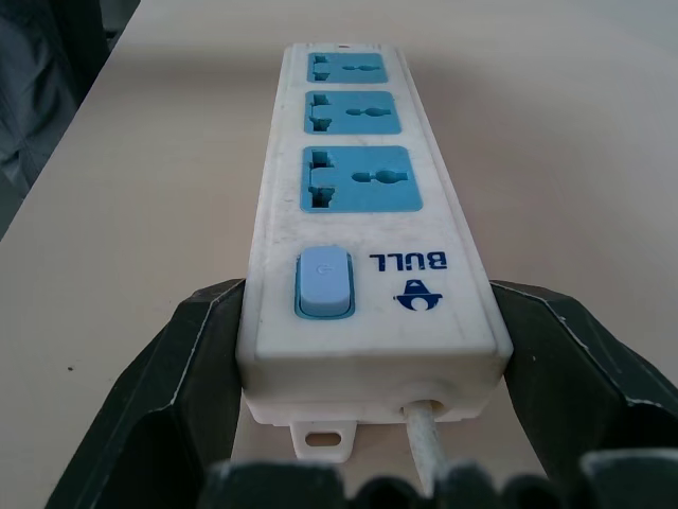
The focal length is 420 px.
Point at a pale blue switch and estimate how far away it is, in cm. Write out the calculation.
Location: (323, 264)
Opposite edges: (298, 281), (350, 281)
Span in pixels = 350 - 298 = 52 px
Physical span ~ 1.0 cm
Distance from the camera = focal length * physical span / span in pixels = 420 * 1.0 / 52 = 8.1 cm
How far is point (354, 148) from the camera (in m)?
0.12
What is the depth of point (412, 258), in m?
0.09
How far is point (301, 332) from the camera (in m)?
0.08
